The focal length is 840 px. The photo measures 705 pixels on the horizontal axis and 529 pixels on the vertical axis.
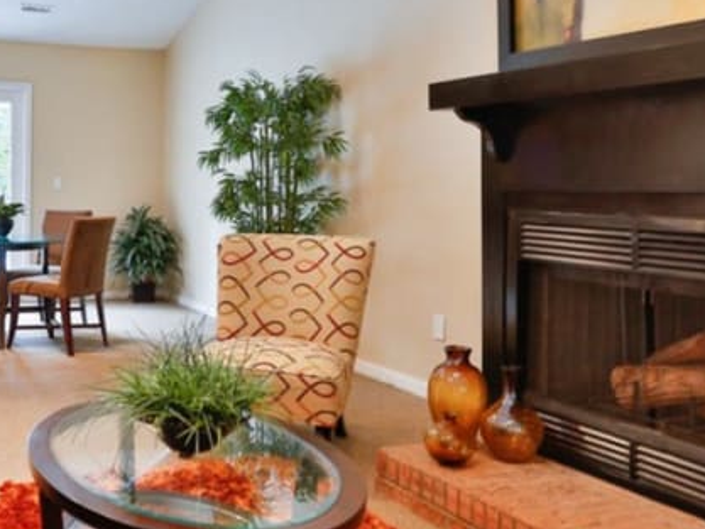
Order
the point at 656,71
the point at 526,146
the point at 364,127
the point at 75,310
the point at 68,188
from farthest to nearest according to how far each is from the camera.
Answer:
the point at 68,188
the point at 75,310
the point at 364,127
the point at 526,146
the point at 656,71

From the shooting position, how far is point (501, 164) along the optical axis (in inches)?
127

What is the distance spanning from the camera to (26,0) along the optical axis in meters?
6.41

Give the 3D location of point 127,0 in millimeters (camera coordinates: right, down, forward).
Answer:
(-1882, -2206, 6706)

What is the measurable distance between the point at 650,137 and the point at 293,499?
1.65 meters

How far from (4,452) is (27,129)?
4.87 meters

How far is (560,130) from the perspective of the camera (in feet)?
9.83

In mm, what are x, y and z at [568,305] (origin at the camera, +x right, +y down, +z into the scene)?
(726, 136, 3113)

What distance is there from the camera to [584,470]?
2932 mm

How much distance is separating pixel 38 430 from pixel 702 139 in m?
1.97

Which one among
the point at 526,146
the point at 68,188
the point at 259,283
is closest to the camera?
the point at 526,146

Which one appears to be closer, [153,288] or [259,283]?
[259,283]

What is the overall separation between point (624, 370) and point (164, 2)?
529 centimetres

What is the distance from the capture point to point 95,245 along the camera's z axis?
5.23 m

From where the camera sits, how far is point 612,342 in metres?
2.97

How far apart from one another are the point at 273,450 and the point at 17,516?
3.55 ft

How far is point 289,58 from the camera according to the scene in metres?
5.55

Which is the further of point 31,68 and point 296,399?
point 31,68

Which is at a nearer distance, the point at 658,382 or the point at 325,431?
the point at 658,382

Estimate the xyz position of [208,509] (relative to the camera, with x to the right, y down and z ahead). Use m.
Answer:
(-0.29, 0.48, 1.63)

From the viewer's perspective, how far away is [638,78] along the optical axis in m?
2.47

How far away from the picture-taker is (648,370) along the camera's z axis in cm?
285

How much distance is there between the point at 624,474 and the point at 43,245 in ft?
13.3
